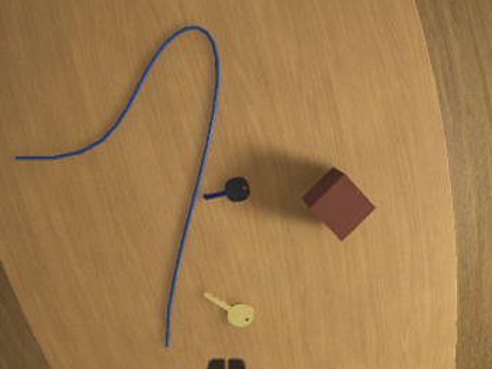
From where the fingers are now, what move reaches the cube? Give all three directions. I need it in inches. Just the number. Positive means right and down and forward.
(+3.8, -0.2, +8.8)

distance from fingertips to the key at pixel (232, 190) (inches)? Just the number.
10.5

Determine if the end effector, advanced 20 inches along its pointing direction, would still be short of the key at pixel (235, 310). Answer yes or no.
No.

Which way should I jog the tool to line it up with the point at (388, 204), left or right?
right

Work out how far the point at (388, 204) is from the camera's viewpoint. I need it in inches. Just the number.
14.9

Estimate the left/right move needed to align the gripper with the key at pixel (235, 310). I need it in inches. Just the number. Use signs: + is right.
+0.3

